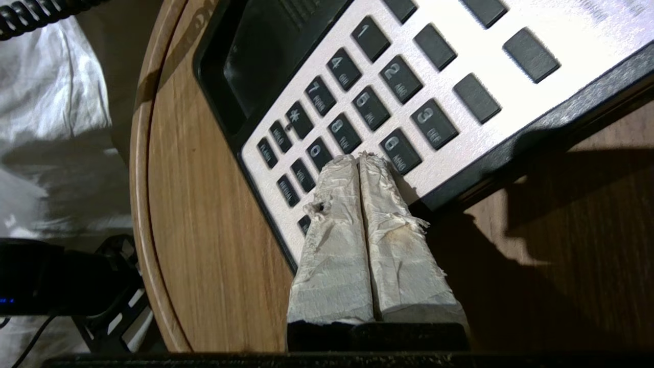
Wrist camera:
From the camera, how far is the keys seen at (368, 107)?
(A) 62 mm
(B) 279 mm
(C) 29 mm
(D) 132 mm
D
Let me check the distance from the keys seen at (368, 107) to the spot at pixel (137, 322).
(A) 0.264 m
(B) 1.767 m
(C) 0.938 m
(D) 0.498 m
D
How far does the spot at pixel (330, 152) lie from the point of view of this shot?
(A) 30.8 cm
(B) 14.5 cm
B
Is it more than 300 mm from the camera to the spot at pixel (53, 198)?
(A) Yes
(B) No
A
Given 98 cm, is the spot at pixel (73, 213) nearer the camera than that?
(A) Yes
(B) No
A
